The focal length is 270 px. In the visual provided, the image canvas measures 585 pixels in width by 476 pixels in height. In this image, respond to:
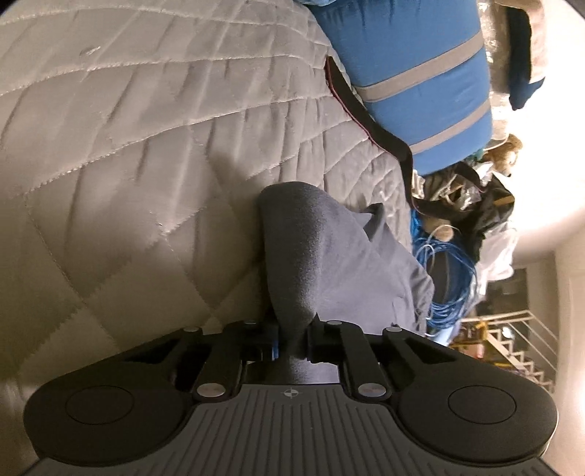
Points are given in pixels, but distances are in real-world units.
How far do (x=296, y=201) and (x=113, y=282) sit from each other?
0.314 feet

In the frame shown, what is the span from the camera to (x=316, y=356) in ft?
0.310

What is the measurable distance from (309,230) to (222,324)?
65 millimetres

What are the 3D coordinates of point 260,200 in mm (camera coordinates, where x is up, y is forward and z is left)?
(28, 159, 18)

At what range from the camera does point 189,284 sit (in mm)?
118

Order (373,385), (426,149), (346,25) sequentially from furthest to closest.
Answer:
(426,149), (346,25), (373,385)

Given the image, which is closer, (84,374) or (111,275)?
(84,374)

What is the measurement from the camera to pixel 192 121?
12.7 cm

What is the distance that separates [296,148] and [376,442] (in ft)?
0.676

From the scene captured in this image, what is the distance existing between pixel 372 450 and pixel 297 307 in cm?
7.9

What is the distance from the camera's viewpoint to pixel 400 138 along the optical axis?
55.5cm

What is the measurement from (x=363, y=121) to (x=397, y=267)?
0.847 feet

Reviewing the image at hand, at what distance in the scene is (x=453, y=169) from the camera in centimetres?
69.7

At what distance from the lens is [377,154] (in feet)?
1.631

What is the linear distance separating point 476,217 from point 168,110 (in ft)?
3.069

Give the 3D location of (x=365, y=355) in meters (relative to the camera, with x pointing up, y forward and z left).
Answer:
(-0.033, 0.077, -0.023)

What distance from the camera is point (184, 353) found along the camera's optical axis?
0.248ft

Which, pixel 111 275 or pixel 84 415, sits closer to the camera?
pixel 84 415

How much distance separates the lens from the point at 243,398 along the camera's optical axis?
0.192 ft

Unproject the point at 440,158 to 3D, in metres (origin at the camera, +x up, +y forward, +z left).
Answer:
(0.247, 0.647, -0.417)

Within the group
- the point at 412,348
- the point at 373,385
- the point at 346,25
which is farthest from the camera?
the point at 346,25

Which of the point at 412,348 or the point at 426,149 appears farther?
the point at 426,149

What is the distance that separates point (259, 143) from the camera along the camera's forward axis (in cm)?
17.1
